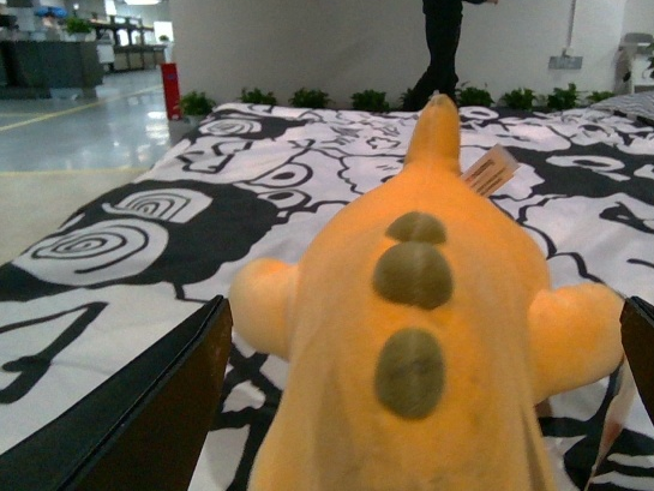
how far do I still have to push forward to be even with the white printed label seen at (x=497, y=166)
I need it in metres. roughly 0.19 m
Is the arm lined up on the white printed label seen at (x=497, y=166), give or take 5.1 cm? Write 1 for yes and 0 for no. 0
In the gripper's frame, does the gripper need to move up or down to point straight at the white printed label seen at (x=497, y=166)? down
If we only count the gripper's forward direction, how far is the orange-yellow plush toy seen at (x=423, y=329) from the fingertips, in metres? roughly 0.01 m
